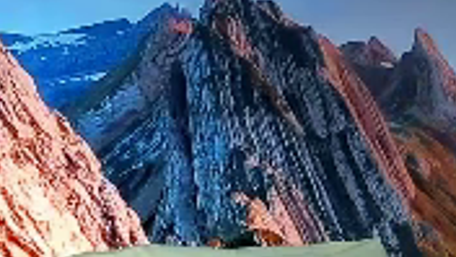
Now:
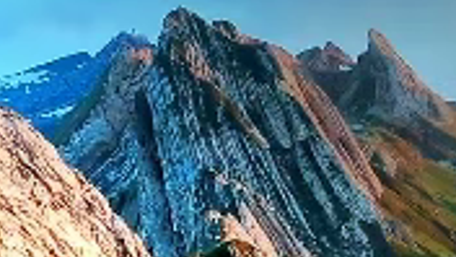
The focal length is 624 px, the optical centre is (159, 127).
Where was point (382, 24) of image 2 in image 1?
[422, 27]
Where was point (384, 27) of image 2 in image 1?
[424, 29]
